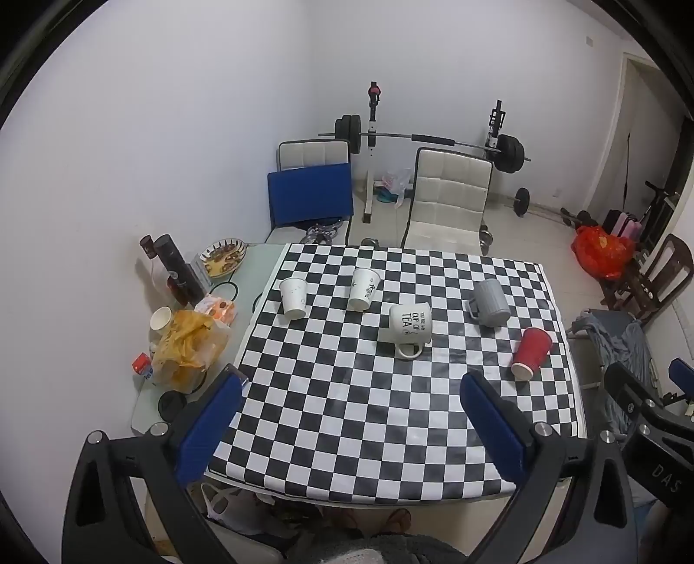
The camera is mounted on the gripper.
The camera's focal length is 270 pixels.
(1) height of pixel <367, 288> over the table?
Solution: 5.7 centimeters
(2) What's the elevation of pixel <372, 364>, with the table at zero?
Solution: 0.0 centimeters
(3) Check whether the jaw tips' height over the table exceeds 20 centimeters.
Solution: Yes
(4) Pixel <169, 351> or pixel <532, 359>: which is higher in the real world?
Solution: Pixel <169, 351>
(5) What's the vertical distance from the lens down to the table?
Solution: 55.2 centimeters
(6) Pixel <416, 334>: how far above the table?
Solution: 6.5 centimeters
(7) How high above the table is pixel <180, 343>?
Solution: 16.8 centimeters
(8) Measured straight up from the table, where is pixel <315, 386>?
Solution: 0.0 centimeters
